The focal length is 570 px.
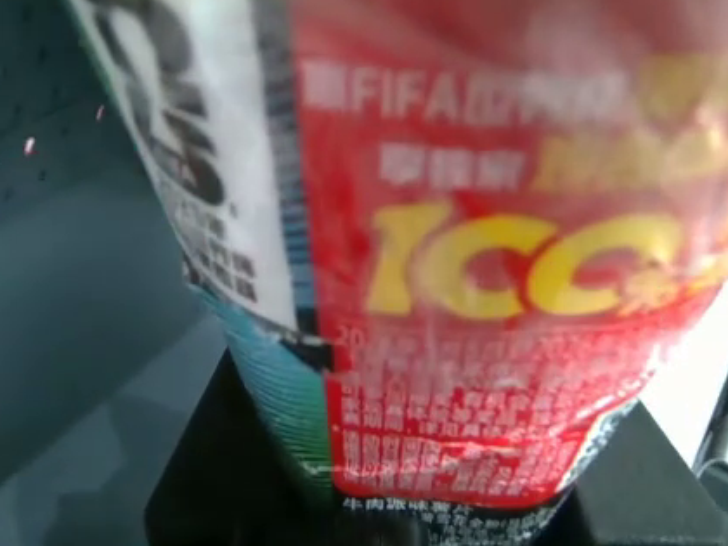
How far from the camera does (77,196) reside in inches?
14.62

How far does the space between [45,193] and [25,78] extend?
0.240 ft

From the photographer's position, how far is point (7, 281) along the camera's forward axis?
32.3 cm

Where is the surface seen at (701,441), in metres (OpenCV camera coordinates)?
(0.287, 0.143, 0.482)

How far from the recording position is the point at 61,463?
0.865ft

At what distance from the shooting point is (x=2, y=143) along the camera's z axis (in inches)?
12.95

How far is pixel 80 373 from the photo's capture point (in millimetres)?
296

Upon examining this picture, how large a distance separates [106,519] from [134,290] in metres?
0.133

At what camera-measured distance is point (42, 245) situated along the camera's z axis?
0.344m

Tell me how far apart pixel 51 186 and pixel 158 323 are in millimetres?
128

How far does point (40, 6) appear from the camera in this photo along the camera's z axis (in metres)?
0.311

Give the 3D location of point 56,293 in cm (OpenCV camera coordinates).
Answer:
(-17.9, 1.2, 32.5)

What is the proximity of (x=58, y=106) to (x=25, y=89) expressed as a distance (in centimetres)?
2.4

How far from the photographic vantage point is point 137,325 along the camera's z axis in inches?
12.61

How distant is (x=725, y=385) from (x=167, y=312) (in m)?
0.475

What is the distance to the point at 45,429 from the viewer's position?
0.274 m

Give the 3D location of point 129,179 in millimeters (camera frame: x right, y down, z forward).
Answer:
(-164, -65, 392)
